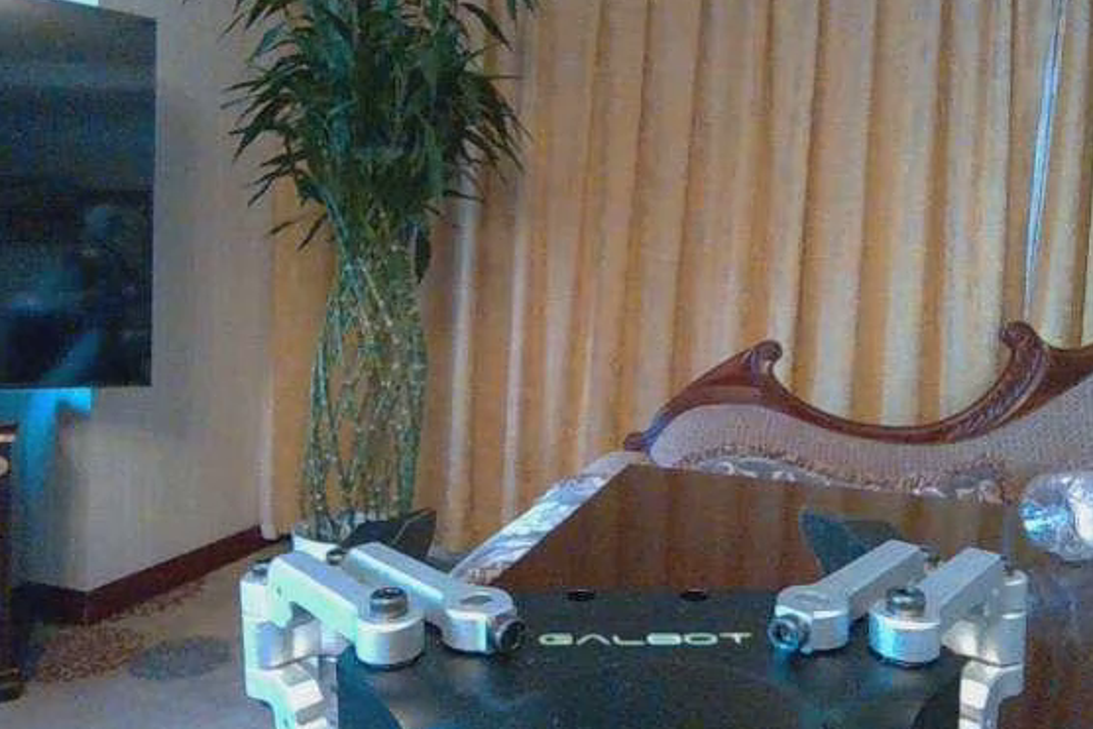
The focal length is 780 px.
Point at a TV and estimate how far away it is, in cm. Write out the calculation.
Position in the image: (46, 185)
Opposite edges: (52, 0), (52, 386)
Size in pixels = 386 - 0 = 386 px
True size ~ 92.3 cm
Depth = focal length * true size / size in pixels = 780 * 92.3 / 386 = 186.5 cm
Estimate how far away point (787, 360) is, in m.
2.354
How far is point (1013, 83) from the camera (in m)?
2.202
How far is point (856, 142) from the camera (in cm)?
232.3
